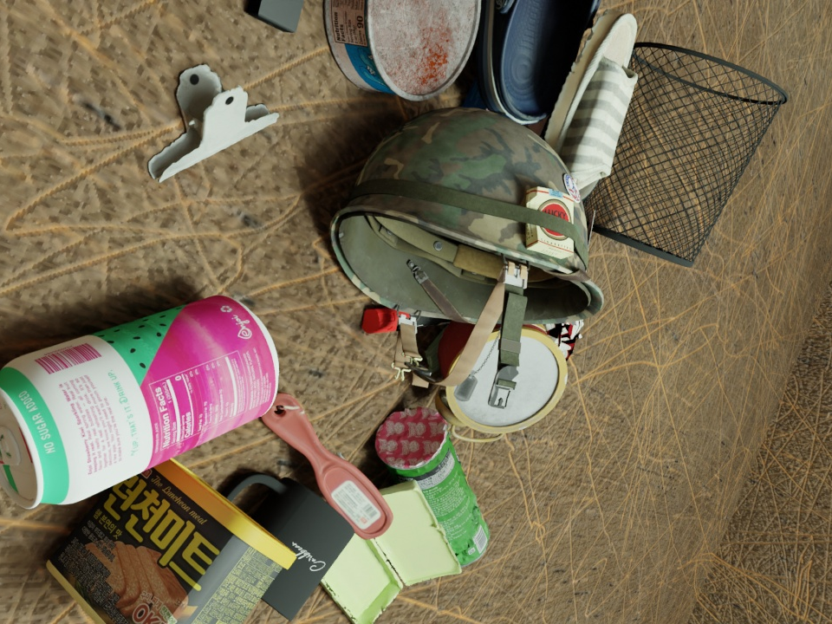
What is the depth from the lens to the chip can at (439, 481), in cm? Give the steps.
Opposite edges: (390, 414), (488, 544)
Physical size across the line of sight ≈ 17.2 cm
Size in the image = √((488 − 390)² + (544 − 414)²) = 163 px
Focal length ≈ 800 px
Depth = focal length × physical size ÷ size in the image = 800 × 17.2 ÷ 163 = 84.4 cm
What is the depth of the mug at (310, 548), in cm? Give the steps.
Opposite edges: (227, 491), (331, 566)
Physical size across the line of sight ≈ 10.5 cm
Size in the image = √((331 − 227)² + (566 − 491)²) = 128 px
Depth = focal length × physical size ÷ size in the image = 800 × 10.5 ÷ 128 = 65.6 cm
